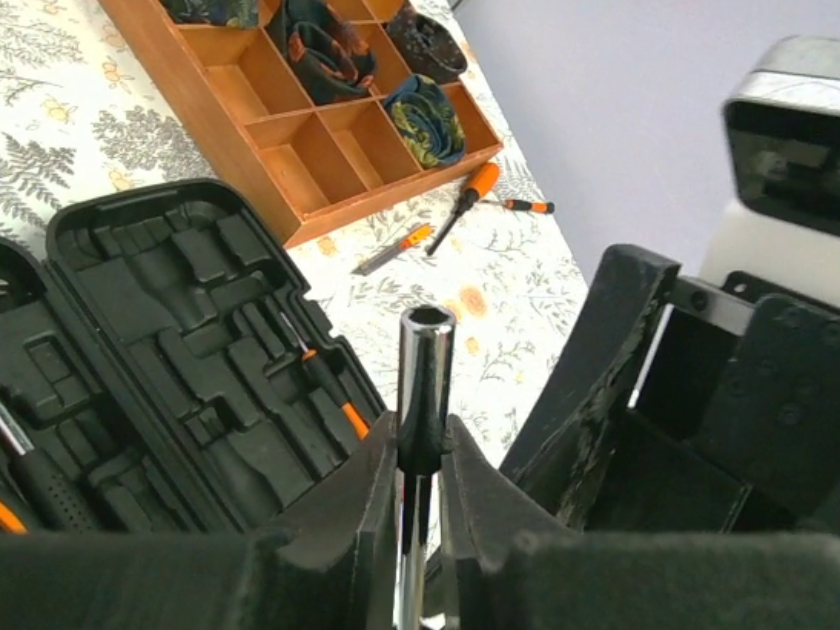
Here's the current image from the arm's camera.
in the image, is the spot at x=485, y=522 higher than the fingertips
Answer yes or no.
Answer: No.
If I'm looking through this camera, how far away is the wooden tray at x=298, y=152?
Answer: Maybe 52.4 cm.
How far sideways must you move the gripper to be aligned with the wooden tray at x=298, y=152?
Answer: Roughly 11.4 cm to the left for the wooden tray at x=298, y=152.
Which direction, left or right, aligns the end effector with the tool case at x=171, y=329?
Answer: The answer is left.
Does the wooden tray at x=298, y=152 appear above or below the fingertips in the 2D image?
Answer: The wooden tray at x=298, y=152 appears above the fingertips in the 2D image.
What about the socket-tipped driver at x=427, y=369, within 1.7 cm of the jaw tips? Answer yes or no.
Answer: no
